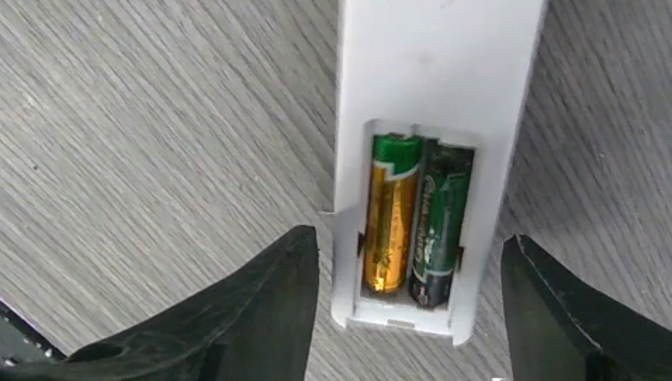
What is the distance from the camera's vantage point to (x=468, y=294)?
0.464 feet

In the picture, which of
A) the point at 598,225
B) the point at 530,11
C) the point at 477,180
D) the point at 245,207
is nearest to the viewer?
the point at 530,11

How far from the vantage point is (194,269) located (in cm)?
18.4

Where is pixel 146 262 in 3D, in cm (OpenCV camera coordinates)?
(-5.4, 2.1, 18.6)

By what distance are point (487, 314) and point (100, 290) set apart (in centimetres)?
11.7

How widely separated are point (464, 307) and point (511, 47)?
67 millimetres

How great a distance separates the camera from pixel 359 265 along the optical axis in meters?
0.144

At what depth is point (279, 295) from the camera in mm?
110

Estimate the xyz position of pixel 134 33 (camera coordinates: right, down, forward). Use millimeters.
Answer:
(-45, -36, 143)

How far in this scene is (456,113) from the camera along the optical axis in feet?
0.375

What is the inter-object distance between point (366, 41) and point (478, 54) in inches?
0.80

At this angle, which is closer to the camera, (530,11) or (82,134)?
(530,11)

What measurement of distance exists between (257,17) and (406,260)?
0.209 feet

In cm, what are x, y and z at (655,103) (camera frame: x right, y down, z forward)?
(7.0, -1.9, 12.5)

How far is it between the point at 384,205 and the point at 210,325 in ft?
0.180

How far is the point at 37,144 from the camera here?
6.64 inches

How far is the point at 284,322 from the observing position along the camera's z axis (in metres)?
0.113

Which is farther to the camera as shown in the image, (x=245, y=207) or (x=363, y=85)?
(x=245, y=207)

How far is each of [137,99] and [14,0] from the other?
3.3 cm

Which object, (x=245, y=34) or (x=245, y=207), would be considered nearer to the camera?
(x=245, y=34)

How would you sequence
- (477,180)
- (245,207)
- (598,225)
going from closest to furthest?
(477,180) < (598,225) < (245,207)

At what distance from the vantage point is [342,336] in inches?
7.41

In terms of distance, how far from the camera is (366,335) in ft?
0.609
